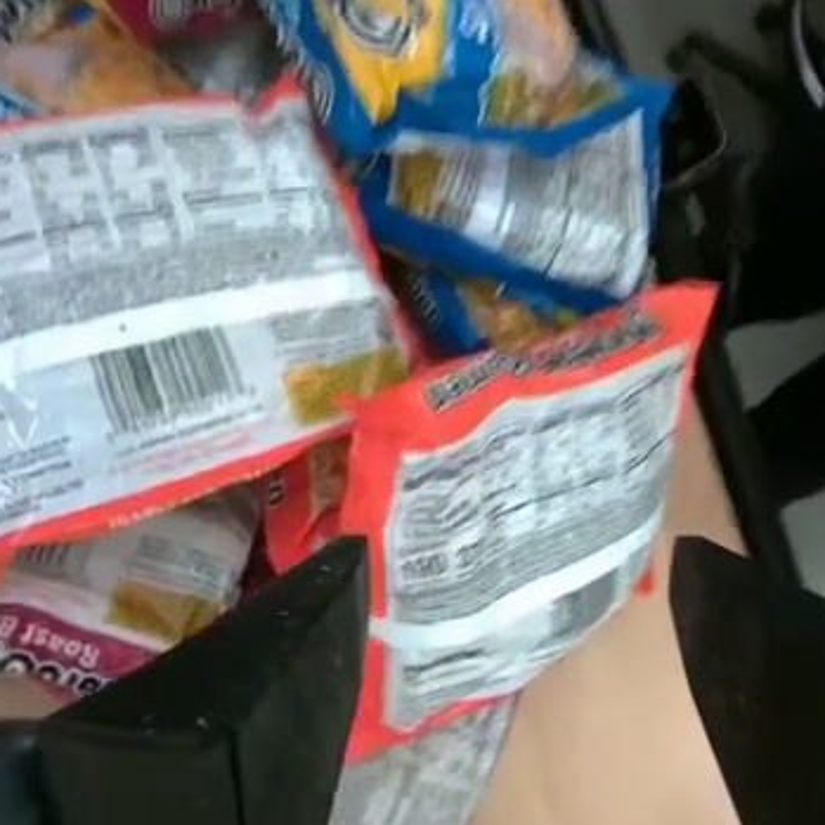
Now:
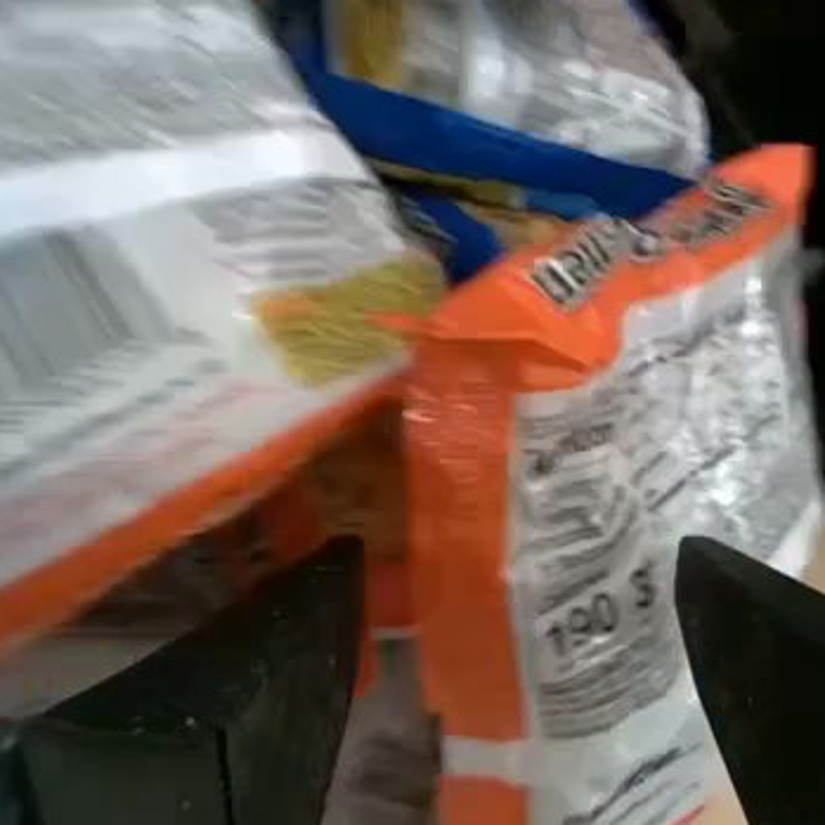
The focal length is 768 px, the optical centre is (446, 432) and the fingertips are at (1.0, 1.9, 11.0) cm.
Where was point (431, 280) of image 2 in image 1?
[393, 363]
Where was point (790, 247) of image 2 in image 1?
[677, 360]
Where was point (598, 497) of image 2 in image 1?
[444, 504]
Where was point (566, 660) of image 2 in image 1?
[410, 583]
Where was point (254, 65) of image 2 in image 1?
[320, 235]
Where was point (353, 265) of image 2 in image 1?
[347, 353]
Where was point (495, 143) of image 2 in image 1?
[482, 262]
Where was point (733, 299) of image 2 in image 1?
[583, 406]
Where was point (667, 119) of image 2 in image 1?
[611, 254]
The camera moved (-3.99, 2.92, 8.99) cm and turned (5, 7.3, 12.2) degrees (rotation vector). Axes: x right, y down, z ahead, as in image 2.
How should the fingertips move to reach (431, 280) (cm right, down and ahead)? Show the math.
Match in image 1: (393, 363)
Lens distortion: small
Corrected for the turn = (393, 363) rotated by (-5, -7.3, -12.2) degrees = (288, 453)
Disparity in y = 453 - 280 = 173 px
Pixels from centre = 453 - 432 = 21 px
Depth = (focal length * move down - pixels from centre * move ahead) / disparity = (768 * 2.92 - 21 * 8.99) / 173 = (2242.56 - 188.79) / 173 = 2053.77 / 173 = 11.9 cm
Right of the camera = (x - centre x) * depth / focal length = (431 - 446) * 11.9 / 768 = -0.2 cm
Down from the camera = (y - centre y) * depth / focal length = (280 - 432) * 11.9 / 768 = -2.4 cm
Offset = (right, down, depth) - fingertips = (-0.2, -2.4, 11.9) - (1.0, 1.9, 11.0) = (-1.2, -4.3, 0.9) cm
Between the fingers? no
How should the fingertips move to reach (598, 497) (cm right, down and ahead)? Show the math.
Match in image 1: (444, 504)
Lens distortion: small
Corrected for the turn = (444, 504) rotated by (-5, -7.3, -12.2) degrees = (369, 582)
Disparity in x = 369 - 598 = -229 px
Pixels from centre = 369 - 446 = -77 px
Depth = (focal length * move right - pixels from centre * move ahead) / disparity = (768 * (-3.99) - (-77) * 8.99) / (-229) = (-3064.32 - (-692.23)) / (-229) = -2372.09 / (-229) = 10.4 cm
Right of the camera = (x - centre x) * depth / focal length = (598 - 446) * 10.4 / 768 = 2.1 cm
Down from the camera = (y - centre y) * depth / focal length = (497 - 432) * 10.4 / 768 = 0.9 cm
Offset = (right, down, depth) - fingertips = (2.1, 0.9, 10.4) - (1.0, 1.9, 11.0) = (1.1, -1.0, -0.6) cm
Between the fingers? maybe
